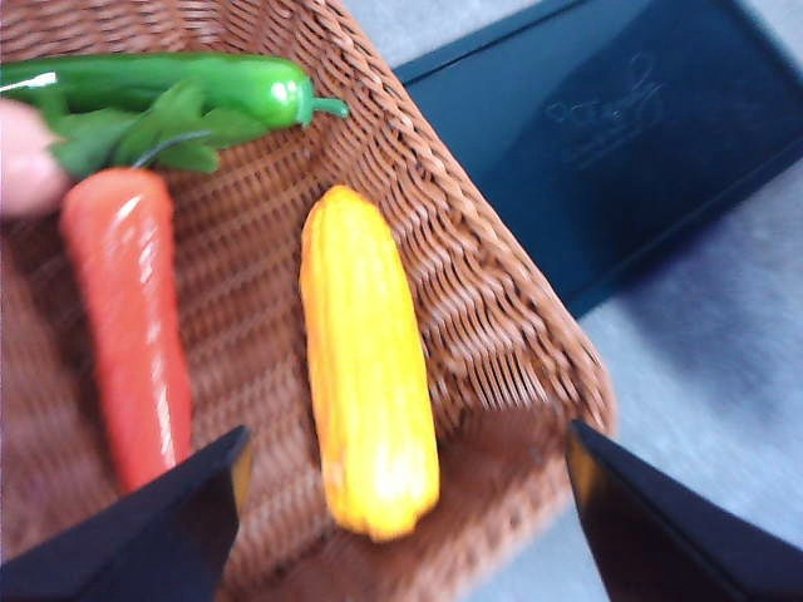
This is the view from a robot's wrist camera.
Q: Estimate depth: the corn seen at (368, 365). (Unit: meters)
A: 0.211 m
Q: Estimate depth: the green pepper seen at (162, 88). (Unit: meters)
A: 0.235 m
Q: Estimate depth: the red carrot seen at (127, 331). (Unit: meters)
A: 0.211 m
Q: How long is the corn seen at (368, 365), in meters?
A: 0.144 m
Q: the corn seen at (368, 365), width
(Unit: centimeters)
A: 4.6 cm
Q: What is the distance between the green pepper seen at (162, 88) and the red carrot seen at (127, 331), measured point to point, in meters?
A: 0.102 m
